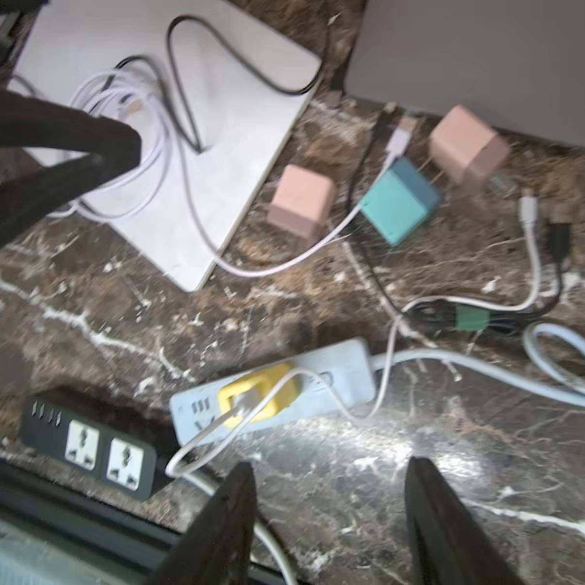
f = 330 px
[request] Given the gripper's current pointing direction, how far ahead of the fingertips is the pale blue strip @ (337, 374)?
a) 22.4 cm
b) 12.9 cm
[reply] b
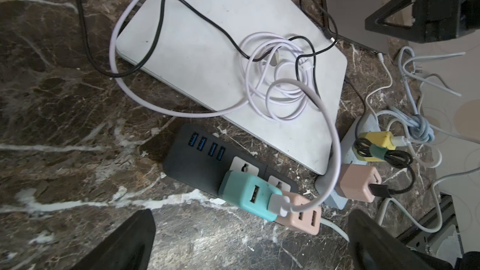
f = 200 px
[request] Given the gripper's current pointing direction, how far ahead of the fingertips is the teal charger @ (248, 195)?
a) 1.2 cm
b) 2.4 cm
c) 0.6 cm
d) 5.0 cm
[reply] d
